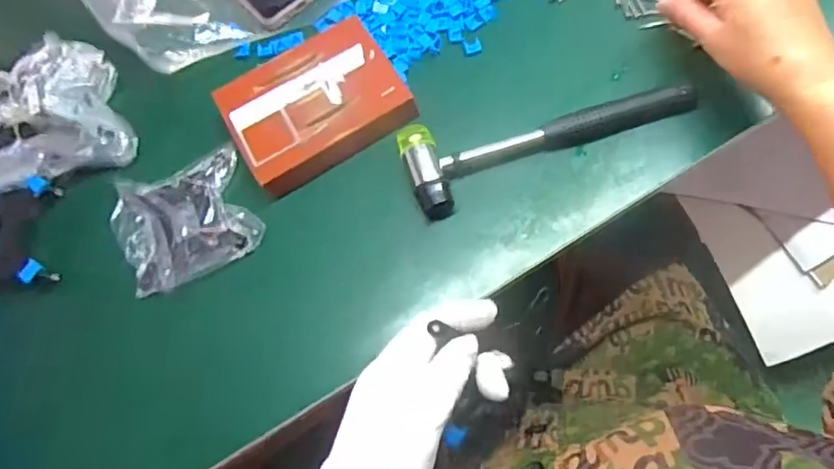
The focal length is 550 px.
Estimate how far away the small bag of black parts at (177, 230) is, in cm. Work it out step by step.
Edge pixels: (127, 265), (258, 217)
Real size ≈ 11.2 cm
Size in the image = √((258 − 127)² + (265 − 217)²) = 140 px
Distance from the camera = focal length × real size / size in the image = 550 × 11.2 / 140 = 44.0 cm
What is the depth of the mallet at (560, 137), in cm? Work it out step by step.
Edge pixels: (419, 207), (693, 88)
Real size ≈ 24.5 cm
Size in the image = √((693 − 419)² + (207 − 88)²) = 299 px
Distance from the camera = focal length × real size / size in the image = 550 × 24.5 / 299 = 45.1 cm
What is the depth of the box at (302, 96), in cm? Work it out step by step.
Edge pixels: (237, 151), (390, 62)
Real size ≈ 14.9 cm
Size in the image = √((390 − 237)² + (151 − 62)²) = 177 px
Distance from the camera = focal length × real size / size in the image = 550 × 14.9 / 177 = 46.3 cm
